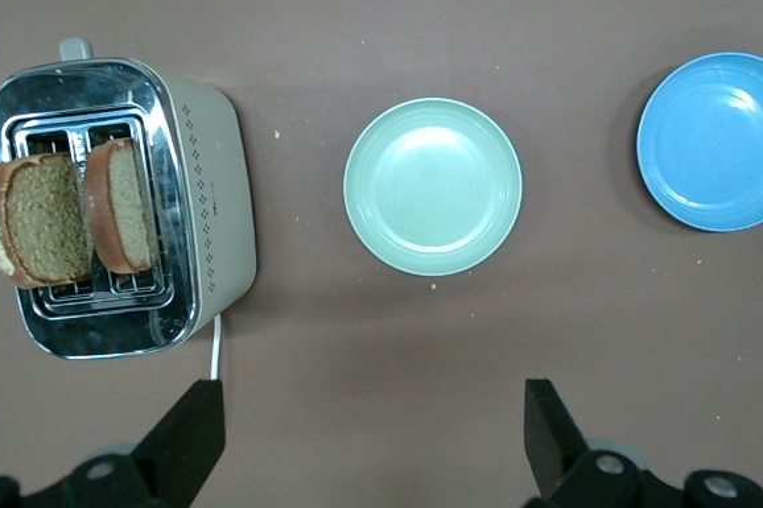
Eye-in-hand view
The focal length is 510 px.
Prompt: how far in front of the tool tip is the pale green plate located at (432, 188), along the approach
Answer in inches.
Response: Approx. 16.9 inches

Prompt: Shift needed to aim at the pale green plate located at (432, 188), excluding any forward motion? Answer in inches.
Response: Right by 1.5 inches / up by 1.4 inches

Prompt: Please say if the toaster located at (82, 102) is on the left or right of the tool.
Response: Left

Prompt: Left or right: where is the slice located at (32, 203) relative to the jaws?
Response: Left

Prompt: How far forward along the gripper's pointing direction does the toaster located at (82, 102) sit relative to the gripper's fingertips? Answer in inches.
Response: Approx. 10.0 inches

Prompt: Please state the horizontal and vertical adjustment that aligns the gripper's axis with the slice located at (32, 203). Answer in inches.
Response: Left by 11.0 inches / up by 1.4 inches

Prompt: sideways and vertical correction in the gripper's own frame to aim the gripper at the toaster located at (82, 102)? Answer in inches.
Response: Left by 9.9 inches / up by 4.6 inches

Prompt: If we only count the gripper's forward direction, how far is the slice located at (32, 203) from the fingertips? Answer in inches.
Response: Approx. 9.1 inches

